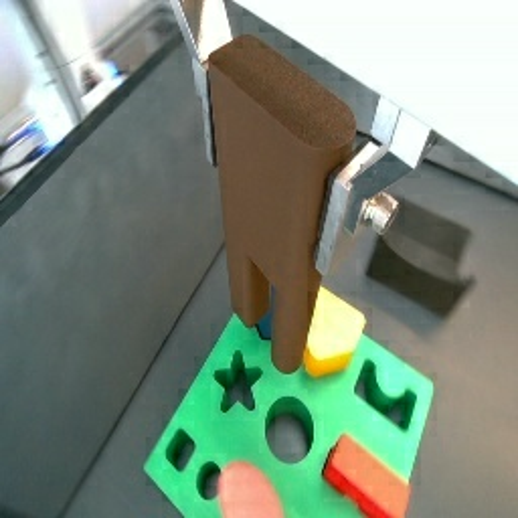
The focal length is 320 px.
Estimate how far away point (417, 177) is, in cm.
55.8
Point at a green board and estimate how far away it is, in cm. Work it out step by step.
Location: (381, 399)
Opposite edges: (177, 411), (417, 448)
Size in the image = √((417 − 177)² + (448 − 411)²) = 243 px
Physical size ≈ 25.6 cm
Distance from the camera = focal length × physical size ÷ size in the image = 320 × 25.6 ÷ 243 = 33.7 cm
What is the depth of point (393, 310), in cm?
44.8
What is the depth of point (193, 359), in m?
0.430
